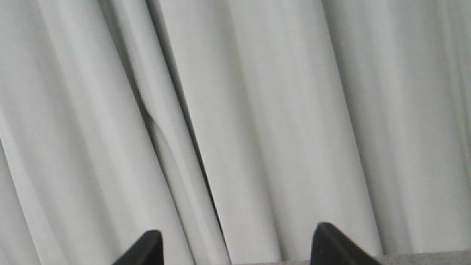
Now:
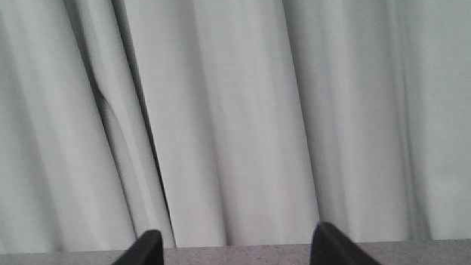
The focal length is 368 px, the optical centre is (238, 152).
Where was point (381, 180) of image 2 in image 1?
[443, 185]
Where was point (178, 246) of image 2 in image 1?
[233, 263]
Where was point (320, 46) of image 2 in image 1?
[365, 49]
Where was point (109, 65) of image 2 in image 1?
[155, 89]
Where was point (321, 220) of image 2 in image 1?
[379, 229]
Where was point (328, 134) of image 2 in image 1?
[380, 140]
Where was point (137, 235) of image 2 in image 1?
[192, 251]
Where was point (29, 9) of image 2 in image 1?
[77, 43]
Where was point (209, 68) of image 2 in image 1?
[251, 82]
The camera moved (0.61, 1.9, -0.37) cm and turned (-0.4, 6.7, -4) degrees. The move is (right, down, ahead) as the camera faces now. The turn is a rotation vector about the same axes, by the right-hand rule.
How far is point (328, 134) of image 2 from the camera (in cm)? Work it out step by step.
Same point in image 1: (380, 140)
Lens distortion: small
Corrected for the turn = (380, 140) rotated by (0.4, -6.7, 4) degrees = (333, 146)
Shift in y = 146 - 134 = 12 px
Pixels from centre = 146 - 152 = -6 px
Depth = (focal length · move down - pixels from centre · move ahead) / shift = (368 · 1.9 - (-6) · (-0.37)) / 12 = (699.2 - 2.22) / 12 = 696.98 / 12 = 58.1 cm
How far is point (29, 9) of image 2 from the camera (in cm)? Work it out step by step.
Same point in image 1: (77, 43)
Lens distortion: small
Corrected for the turn = (77, 43) rotated by (0.4, -6.7, 4) degrees = (31, 20)
Shift in y = 20 - 9 = 11 px
Pixels from centre = 20 - 152 = -132 px
Depth = (focal length · move down - pixels from centre · move ahead) / shift = (368 · 1.9 - (-132) · (-0.37)) / 11 = (699.2 - 48.84) / 11 = 650.36 / 11 = 59.1 cm
